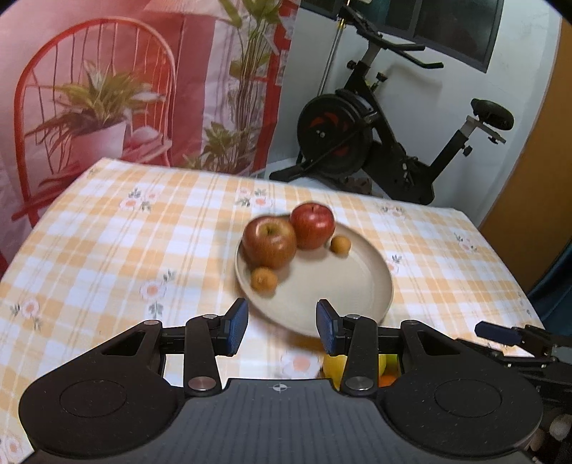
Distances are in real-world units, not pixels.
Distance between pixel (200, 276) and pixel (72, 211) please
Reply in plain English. I get 25.9 centimetres.
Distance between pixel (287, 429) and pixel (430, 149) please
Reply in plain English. I get 154.1 centimetres.
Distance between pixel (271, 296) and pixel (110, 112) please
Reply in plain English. I get 51.8 centimetres.
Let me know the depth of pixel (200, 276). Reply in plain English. 30.3 centimetres or so.
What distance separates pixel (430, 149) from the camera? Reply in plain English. 123.2 centimetres, roughly.
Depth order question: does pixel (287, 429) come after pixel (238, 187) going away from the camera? No.
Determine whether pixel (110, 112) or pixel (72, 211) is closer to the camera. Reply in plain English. Pretty sure it's pixel (72, 211).
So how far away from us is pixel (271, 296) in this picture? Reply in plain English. I'd say 29.5 centimetres.
